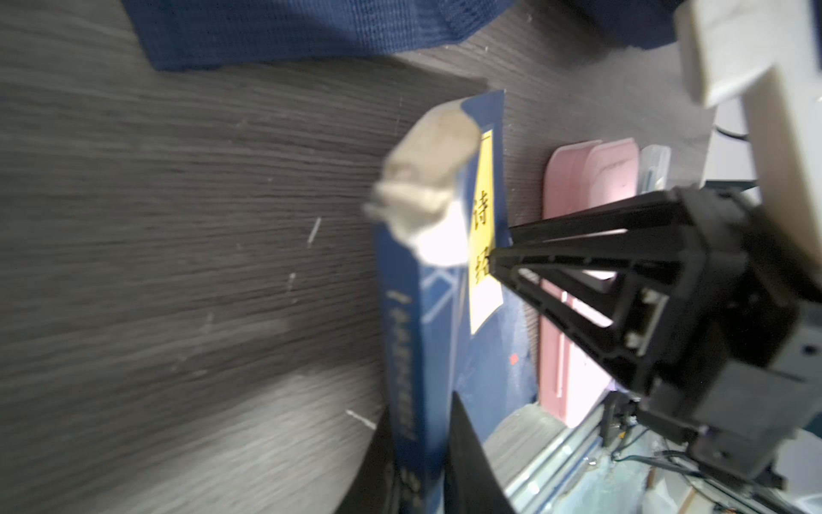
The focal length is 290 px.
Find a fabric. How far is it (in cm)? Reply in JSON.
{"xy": [189, 33], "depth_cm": 6.9}
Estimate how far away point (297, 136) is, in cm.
9.0
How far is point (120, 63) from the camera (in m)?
0.064
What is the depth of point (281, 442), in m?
0.103
